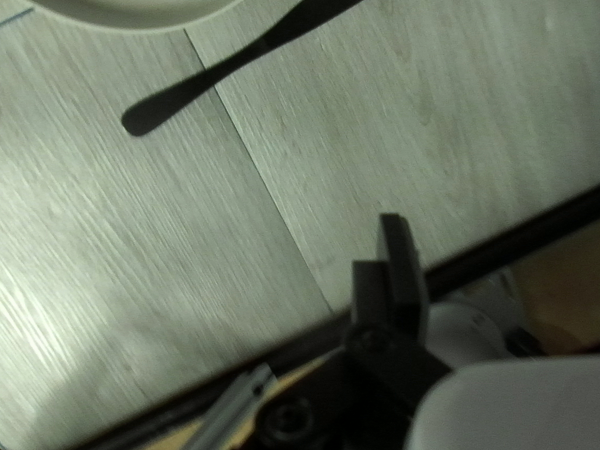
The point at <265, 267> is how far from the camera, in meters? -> Its depth is about 0.464 meters.
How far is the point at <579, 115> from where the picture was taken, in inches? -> Approximately 17.9 inches.
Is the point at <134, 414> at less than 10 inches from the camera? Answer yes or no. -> No.
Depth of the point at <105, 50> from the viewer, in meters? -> Depth: 0.396 meters.
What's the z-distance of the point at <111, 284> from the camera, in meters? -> The depth is 0.453 meters.
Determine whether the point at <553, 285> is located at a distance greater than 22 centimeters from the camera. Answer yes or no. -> Yes.
